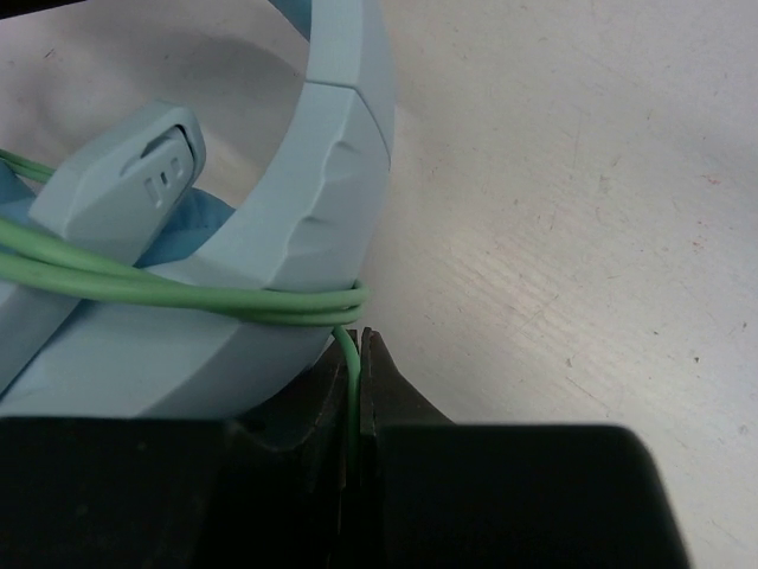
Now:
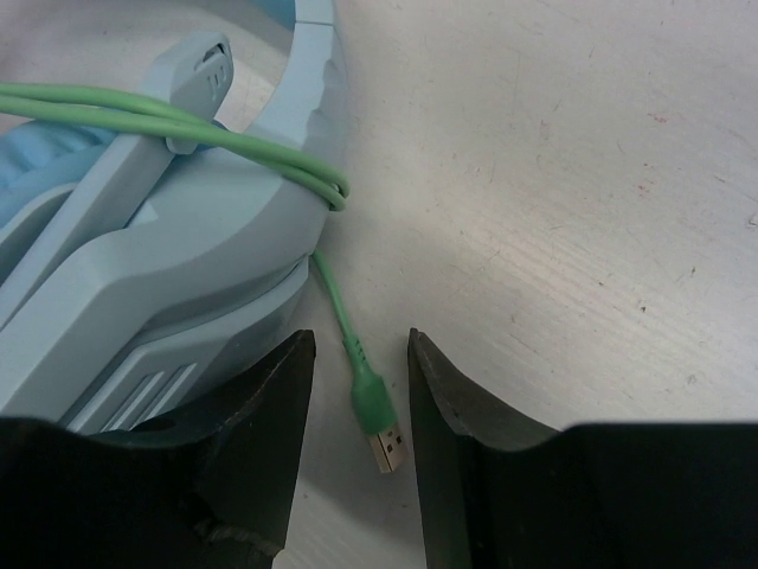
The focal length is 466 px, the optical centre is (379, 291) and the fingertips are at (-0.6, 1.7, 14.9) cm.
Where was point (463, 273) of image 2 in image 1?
[521, 315]
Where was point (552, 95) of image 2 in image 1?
[611, 151]
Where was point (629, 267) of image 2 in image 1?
[683, 318]
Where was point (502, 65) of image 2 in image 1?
[564, 120]
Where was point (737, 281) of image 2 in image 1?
out of view
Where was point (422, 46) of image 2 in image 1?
[487, 96]
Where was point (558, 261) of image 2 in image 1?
[614, 309]
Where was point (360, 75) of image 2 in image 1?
[425, 118]
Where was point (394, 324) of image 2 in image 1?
[450, 361]
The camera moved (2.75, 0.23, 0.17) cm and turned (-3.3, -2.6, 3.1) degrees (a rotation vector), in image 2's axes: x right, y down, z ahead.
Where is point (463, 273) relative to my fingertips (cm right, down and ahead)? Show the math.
Match in image 1: (521, 315)
Lens distortion: small
Without the rotation = (521, 315) rotated by (3.3, 2.6, -3.1) degrees = (545, 280)
Parallax in x = 545 - 463 = 82 px
Pixels from centre = 545 - 379 = 166 px
Depth = (focal length * move right - pixels from centre * move ahead) / parallax = (466 * 2.75 - 166 * 0.17) / 82 = (1281.5 - 28.22) / 82 = 1253.28 / 82 = 15.3 cm
Right of the camera = (x - centre x) * depth / focal length = (463 - 379) * 15.3 / 466 = 2.8 cm
Down from the camera = (y - centre y) * depth / focal length = (273 - 291) * 15.3 / 466 = -0.6 cm
From the fingertips = (right, down, depth) - fingertips = (2.8, -0.6, 15.3) - (-0.6, 1.7, 14.9) = (3.4, -2.3, 0.4) cm
Between the fingers? no
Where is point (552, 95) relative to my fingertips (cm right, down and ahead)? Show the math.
Match in image 1: (611, 151)
Lens distortion: small
Without the rotation = (611, 151) rotated by (3.3, 2.6, -3.1) degrees = (634, 104)
Parallax in x = 634 - 552 = 82 px
Pixels from centre = 634 - 379 = 255 px
Depth = (focal length * move right - pixels from centre * move ahead) / parallax = (466 * 2.75 - 255 * 0.17) / 82 = (1281.5 - 43.35) / 82 = 1238.15 / 82 = 15.1 cm
Right of the camera = (x - centre x) * depth / focal length = (552 - 379) * 15.1 / 466 = 5.6 cm
Down from the camera = (y - centre y) * depth / focal length = (95 - 291) * 15.1 / 466 = -6.4 cm
From the fingertips = (right, down, depth) - fingertips = (5.6, -6.4, 15.1) - (-0.6, 1.7, 14.9) = (6.2, -8.1, 0.2) cm
Between the fingers? no
